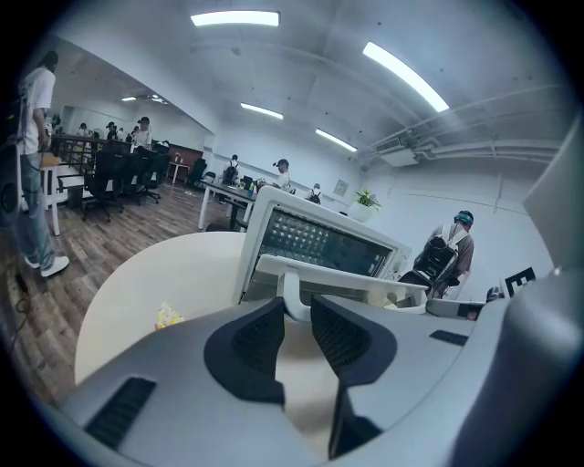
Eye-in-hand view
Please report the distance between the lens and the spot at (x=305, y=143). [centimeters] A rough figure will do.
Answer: approx. 409 centimeters
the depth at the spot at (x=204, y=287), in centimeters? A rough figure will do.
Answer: approx. 29 centimeters
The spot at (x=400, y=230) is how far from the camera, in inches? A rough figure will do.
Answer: approx. 101 inches
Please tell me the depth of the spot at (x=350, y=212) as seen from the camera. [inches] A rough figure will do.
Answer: approx. 14 inches
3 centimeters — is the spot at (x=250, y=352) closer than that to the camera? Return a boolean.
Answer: false
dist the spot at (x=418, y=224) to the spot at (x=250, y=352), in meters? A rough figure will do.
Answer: approx. 3.26 meters
